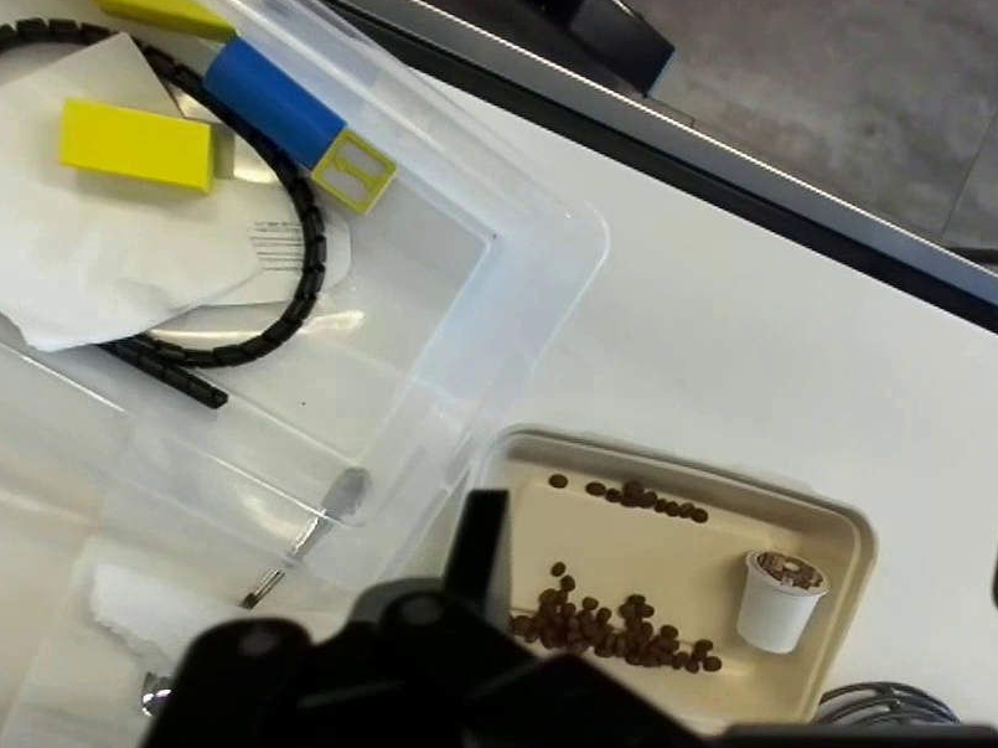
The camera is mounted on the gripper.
**How wide must the gripper open to fit around the yellow block at (x=119, y=140)?**
about 2.9 cm

